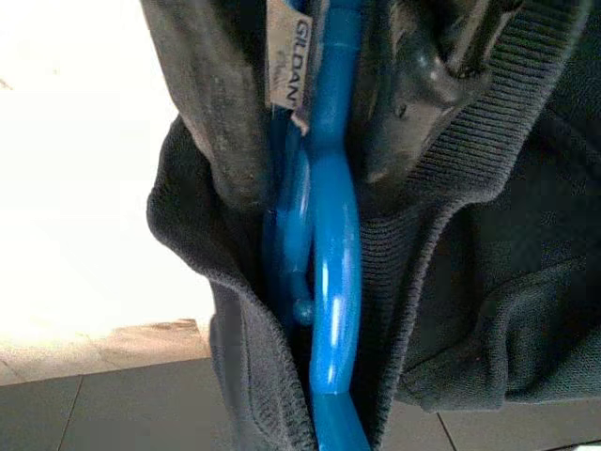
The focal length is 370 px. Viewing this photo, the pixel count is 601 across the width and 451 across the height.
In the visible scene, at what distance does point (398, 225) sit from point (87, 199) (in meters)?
0.90

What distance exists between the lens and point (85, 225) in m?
0.87

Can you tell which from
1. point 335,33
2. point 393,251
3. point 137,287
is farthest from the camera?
point 137,287

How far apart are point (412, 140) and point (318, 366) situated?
0.138 feet

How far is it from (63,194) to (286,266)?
0.91 metres

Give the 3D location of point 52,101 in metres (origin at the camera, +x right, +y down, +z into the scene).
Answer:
(-0.472, -0.247, 0.707)

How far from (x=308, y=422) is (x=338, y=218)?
0.04 meters

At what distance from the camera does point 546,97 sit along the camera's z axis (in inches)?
2.88

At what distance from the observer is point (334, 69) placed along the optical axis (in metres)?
0.06

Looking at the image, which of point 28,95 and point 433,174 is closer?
point 433,174

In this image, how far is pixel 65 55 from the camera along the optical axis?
0.67 metres

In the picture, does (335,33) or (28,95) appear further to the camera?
(28,95)

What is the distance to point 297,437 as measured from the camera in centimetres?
6.2

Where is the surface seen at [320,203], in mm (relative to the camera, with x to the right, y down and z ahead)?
(3, -5, 64)

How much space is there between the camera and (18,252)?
88.4 cm

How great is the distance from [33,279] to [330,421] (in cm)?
110.3

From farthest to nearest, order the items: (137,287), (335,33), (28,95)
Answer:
(137,287) → (28,95) → (335,33)

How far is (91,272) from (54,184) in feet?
0.81

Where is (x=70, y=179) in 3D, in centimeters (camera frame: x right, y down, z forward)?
(-49.5, -11.1, 80.2)

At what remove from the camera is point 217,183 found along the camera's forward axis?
74mm

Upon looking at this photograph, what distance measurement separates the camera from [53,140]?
2.459 ft

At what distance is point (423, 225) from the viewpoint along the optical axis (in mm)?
80

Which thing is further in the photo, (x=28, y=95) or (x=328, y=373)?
(x=28, y=95)
